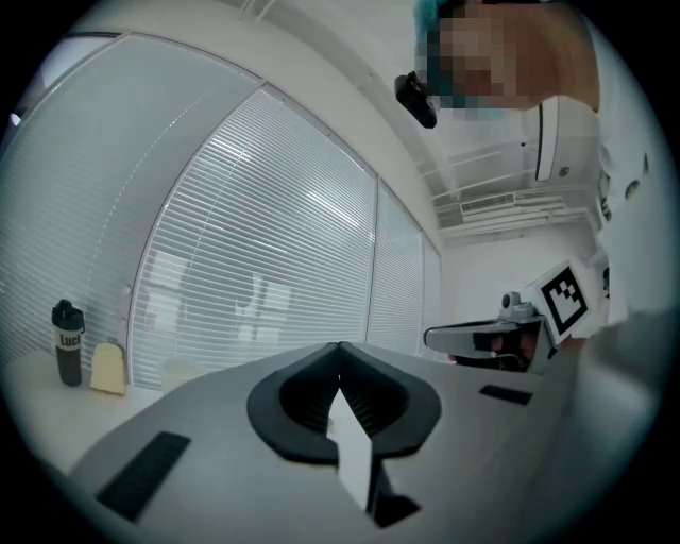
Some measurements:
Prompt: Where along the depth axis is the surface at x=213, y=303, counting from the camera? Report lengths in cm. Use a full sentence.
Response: The z-distance from the camera to the surface at x=213, y=303 is 44.5 cm.

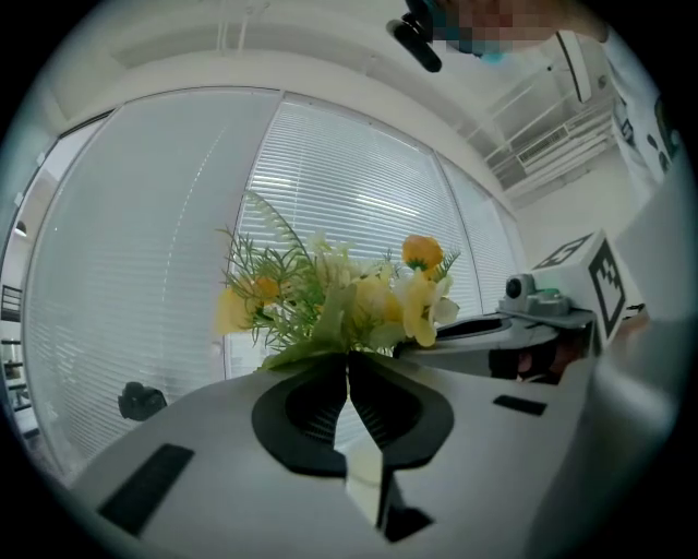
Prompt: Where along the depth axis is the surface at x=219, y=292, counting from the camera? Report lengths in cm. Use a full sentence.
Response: The z-distance from the camera to the surface at x=219, y=292 is 33.8 cm.

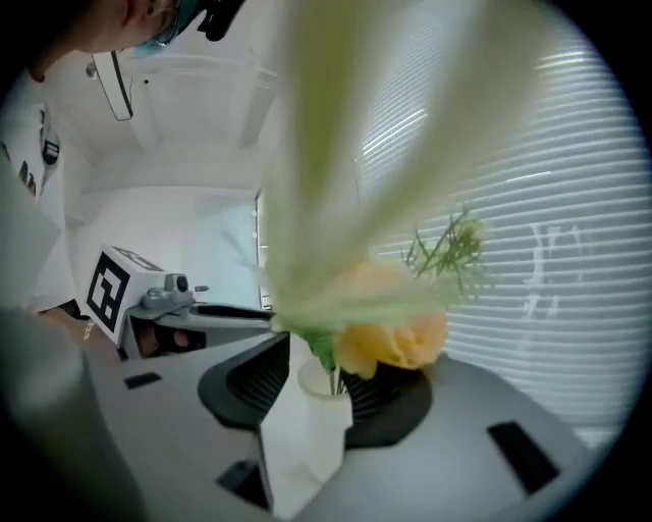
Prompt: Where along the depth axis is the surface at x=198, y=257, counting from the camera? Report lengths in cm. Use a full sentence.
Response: The z-distance from the camera to the surface at x=198, y=257 is 175.5 cm.

